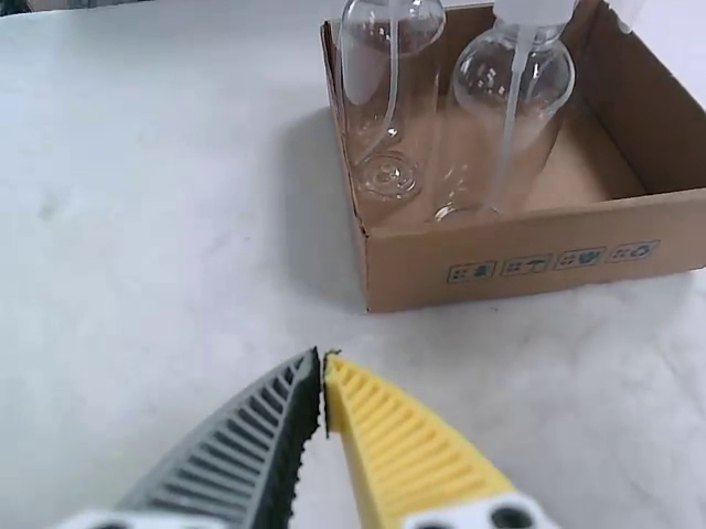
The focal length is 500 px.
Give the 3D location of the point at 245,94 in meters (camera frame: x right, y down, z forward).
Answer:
(-0.071, -0.112, 0.326)

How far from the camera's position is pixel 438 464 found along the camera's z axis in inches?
3.57

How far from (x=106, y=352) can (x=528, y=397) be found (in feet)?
0.582

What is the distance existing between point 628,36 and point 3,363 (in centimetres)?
33.5

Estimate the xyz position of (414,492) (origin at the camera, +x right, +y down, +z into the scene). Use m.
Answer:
(0.010, 0.038, 0.084)

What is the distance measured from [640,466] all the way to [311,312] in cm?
14.0

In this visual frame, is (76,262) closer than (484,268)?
No

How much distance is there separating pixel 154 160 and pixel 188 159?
0.019 metres

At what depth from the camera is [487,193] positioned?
0.206 meters

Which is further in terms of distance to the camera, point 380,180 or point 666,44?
point 666,44

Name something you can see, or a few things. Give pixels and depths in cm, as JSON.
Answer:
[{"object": "box", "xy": [517, 262], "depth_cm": 20.0}]

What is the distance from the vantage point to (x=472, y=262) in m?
0.196

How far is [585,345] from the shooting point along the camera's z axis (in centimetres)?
21.0

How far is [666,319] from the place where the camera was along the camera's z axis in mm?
217

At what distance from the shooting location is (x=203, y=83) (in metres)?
0.335

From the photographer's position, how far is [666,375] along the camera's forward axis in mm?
201

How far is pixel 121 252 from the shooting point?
0.248 meters

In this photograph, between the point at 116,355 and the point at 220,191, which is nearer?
the point at 116,355
